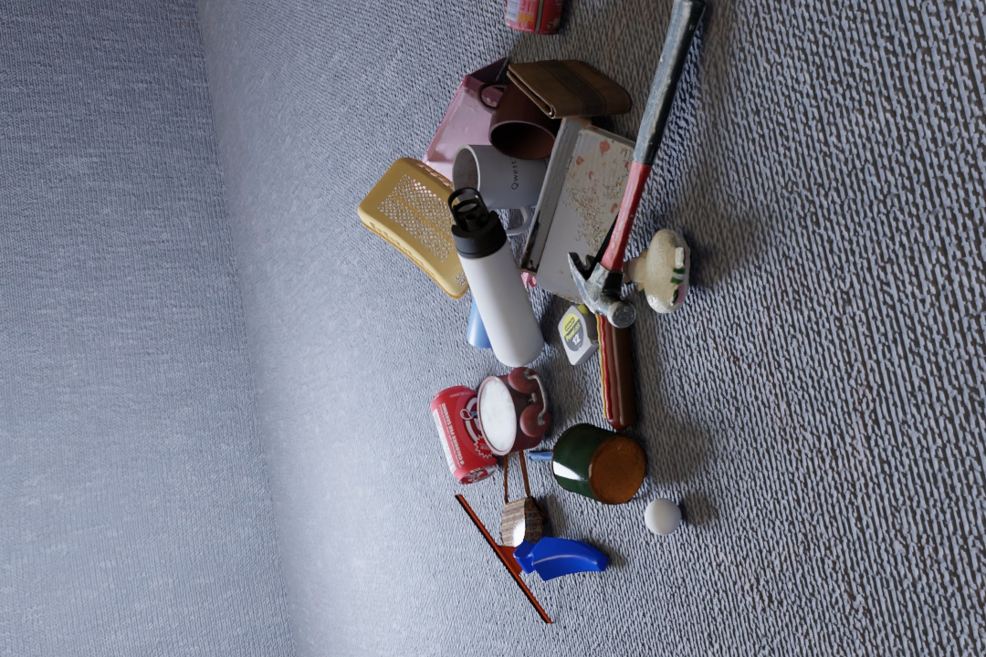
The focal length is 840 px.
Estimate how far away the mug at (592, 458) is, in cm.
98.1
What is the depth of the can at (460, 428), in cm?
130.0
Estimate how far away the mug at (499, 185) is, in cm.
109.4
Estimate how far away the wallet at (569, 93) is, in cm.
93.7
